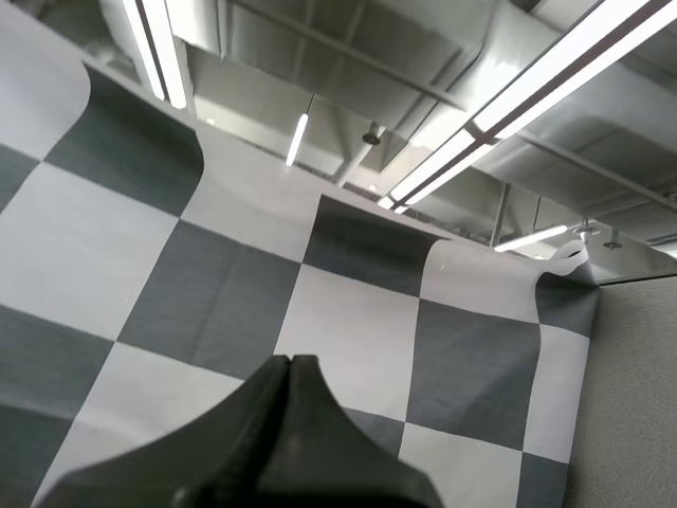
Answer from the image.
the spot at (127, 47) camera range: 2.28 m
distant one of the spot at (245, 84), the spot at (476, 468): the spot at (245, 84)
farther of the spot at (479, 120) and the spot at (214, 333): the spot at (479, 120)
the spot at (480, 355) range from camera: 0.49 m
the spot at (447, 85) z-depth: 1.93 m
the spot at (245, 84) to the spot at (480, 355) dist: 2.77 m
